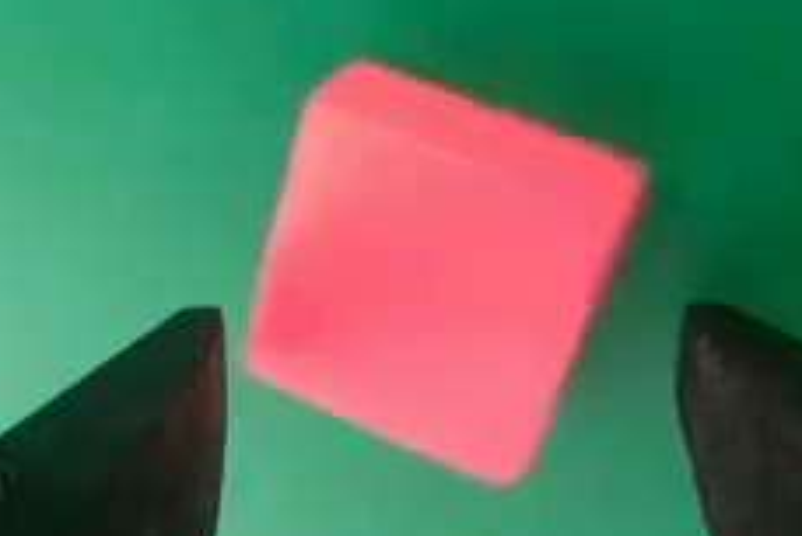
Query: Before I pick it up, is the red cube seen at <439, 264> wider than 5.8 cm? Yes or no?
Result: No.
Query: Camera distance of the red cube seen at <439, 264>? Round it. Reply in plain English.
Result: Seen from the camera, the red cube seen at <439, 264> lies at a depth of 4 in.
